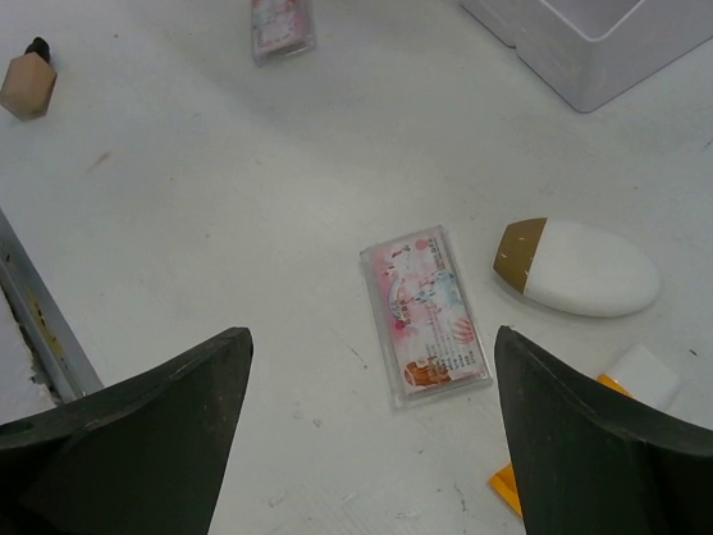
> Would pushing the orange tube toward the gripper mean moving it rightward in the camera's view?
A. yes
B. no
B.
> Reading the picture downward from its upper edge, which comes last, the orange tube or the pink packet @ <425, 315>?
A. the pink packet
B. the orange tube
B.
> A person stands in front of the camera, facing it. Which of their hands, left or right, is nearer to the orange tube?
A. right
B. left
B.
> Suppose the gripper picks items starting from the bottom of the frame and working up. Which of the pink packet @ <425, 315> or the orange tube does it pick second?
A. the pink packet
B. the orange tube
A.
